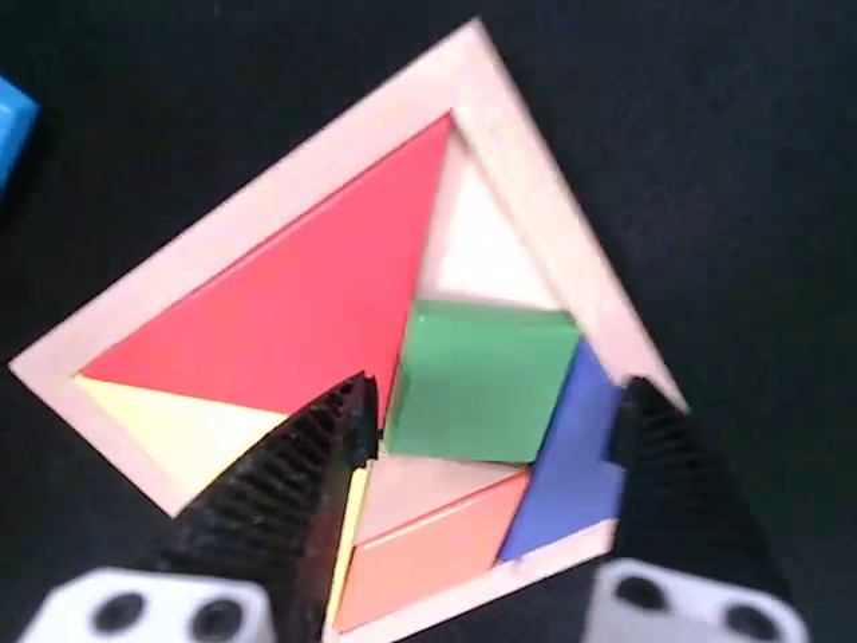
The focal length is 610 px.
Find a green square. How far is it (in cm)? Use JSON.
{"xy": [477, 382], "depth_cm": 13.7}
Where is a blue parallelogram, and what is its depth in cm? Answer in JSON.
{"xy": [568, 462], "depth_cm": 15.1}
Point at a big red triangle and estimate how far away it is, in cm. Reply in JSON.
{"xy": [296, 300], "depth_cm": 13.3}
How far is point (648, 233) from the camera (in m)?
0.132
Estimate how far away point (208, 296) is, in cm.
13.3
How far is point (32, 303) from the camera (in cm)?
14.0
